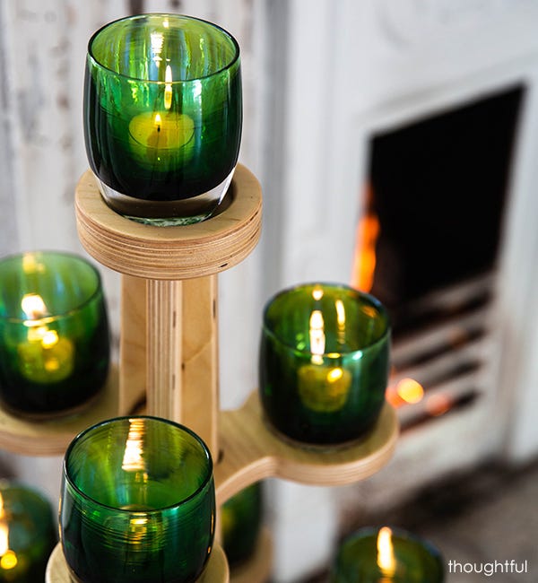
> Which sits in front relative to the camera, the glass rim located at 164,82 or the fireplace opening?
The glass rim is in front.
> Please tell me the depth of the hand-blown glass candle holder located at 163,117 as seen from the camera.
Maybe 78.9 centimetres.
> Looking at this photo, what's the depth of the round wooden platform located at 170,241?
79.5 centimetres, roughly.
> Measure the glass rim located at 164,82 to the fireplace opening located at 438,247, straight line.
Looks like 131.1 centimetres.
> Tell me how far it is between the round wooden platform located at 170,241 and the hand-blown glass candle holder located at 163,117.
About 6.8 centimetres.
> What is the distance between the spot at 329,4 and the spot at 298,17, measured point to point?
About 4.2 centimetres.
> The spot at 329,4 is how far from the camera?
153.8 centimetres, roughly.
> the spot at 145,471 further from lens than the spot at 298,17
Answer yes or no.
No.
